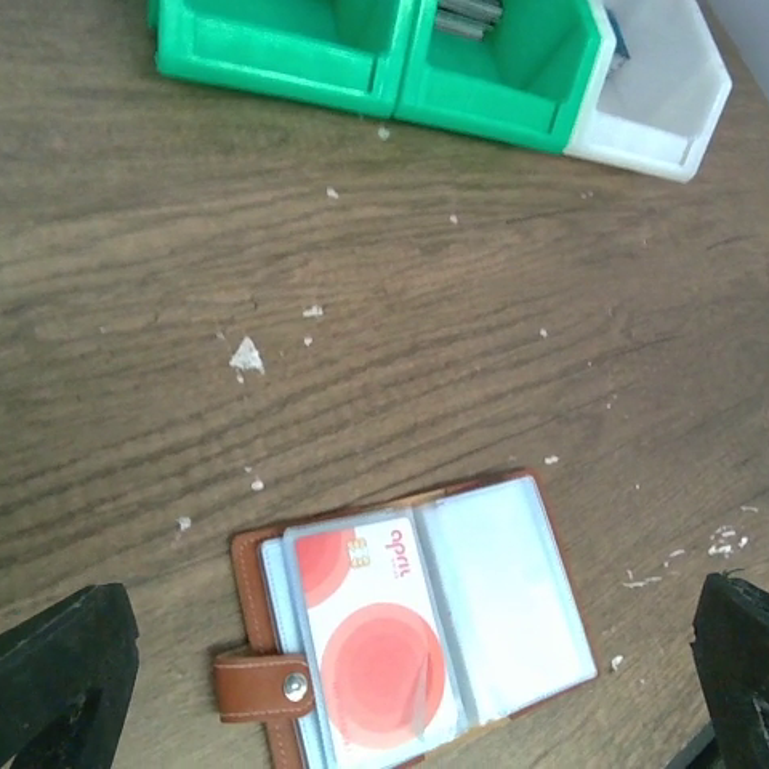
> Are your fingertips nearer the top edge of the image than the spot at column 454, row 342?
No.
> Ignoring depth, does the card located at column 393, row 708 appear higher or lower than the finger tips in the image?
The card located at column 393, row 708 is lower in the image.
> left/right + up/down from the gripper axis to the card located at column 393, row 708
You'd move 8 mm to the left and 144 mm down.
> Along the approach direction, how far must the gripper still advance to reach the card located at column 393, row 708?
Around 97 mm to go.
